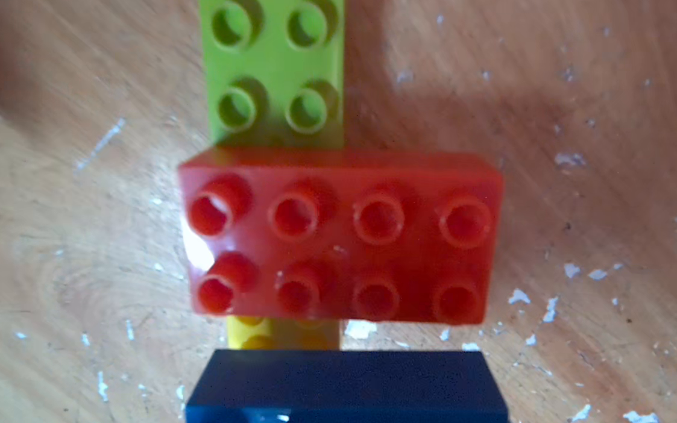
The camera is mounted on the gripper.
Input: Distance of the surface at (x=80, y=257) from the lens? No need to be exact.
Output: 5 in.
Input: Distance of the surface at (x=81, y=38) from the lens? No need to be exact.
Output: 4 in.
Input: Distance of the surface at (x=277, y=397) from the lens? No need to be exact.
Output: 3 in.
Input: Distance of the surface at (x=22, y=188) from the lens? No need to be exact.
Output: 5 in.
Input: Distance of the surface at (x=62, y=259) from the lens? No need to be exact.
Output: 5 in.
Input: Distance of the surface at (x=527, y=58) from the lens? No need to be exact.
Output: 4 in.
